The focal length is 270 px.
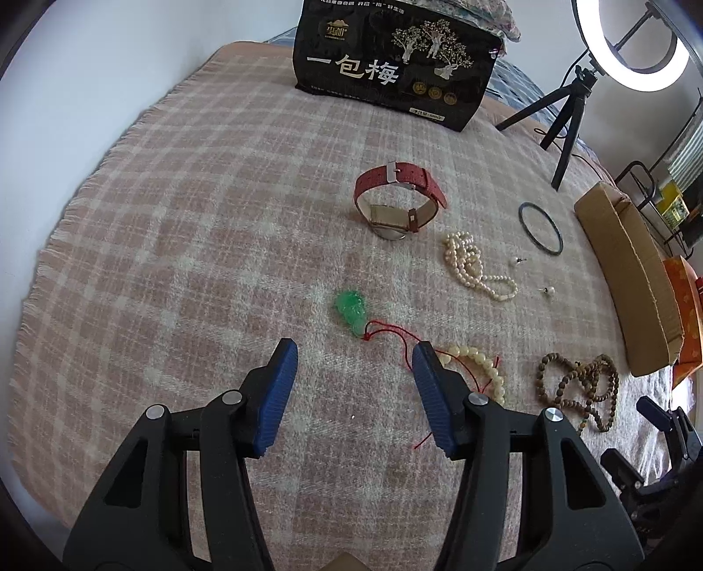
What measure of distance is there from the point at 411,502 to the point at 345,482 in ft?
0.15

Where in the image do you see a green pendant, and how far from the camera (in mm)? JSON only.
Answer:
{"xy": [350, 308], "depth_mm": 167}

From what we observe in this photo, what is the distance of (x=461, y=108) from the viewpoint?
269 millimetres

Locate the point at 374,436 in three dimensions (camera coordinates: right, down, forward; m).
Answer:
(0.013, 0.092, 0.136)

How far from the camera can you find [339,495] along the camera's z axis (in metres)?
0.12

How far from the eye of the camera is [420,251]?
0.647ft

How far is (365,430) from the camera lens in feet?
0.45

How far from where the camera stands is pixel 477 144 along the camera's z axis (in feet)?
0.97

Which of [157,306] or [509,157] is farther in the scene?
[509,157]

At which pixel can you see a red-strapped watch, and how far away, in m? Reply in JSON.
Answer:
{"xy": [398, 202], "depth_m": 0.216}

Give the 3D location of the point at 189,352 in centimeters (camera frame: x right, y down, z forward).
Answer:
(-9.8, 4.5, 13.8)

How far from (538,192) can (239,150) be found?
0.35 meters

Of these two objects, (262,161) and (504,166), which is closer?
(262,161)

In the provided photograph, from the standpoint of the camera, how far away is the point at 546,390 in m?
0.16

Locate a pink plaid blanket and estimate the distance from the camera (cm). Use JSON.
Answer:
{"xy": [176, 220], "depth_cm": 17.2}

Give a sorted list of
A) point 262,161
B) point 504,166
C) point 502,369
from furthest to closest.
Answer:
point 504,166
point 262,161
point 502,369

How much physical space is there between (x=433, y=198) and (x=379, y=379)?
118mm

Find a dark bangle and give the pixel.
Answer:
(541, 229)

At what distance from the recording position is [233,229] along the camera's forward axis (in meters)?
0.18

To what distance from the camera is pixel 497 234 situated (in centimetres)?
22.2

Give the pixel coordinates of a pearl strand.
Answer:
(472, 268)

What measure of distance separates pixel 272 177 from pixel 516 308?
0.740ft
